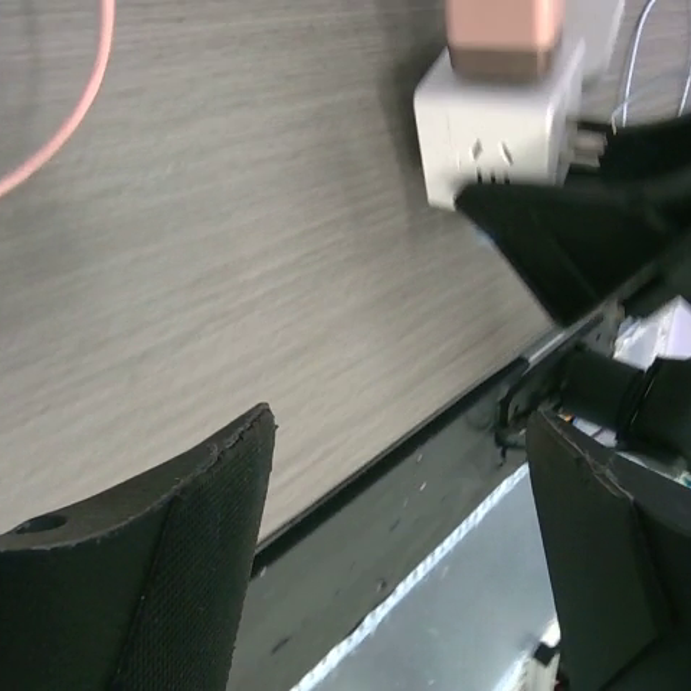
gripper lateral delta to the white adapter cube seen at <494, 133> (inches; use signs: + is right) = +1.4
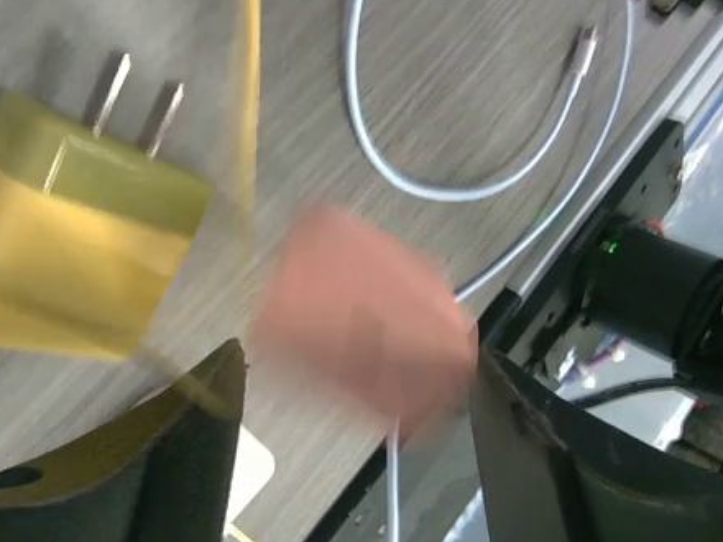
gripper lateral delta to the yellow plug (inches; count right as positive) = -2.1
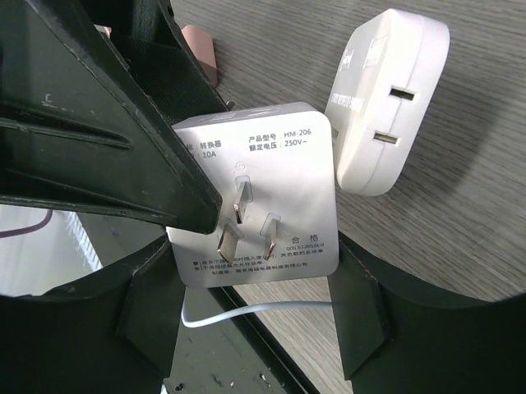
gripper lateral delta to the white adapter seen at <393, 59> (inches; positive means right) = +1.6
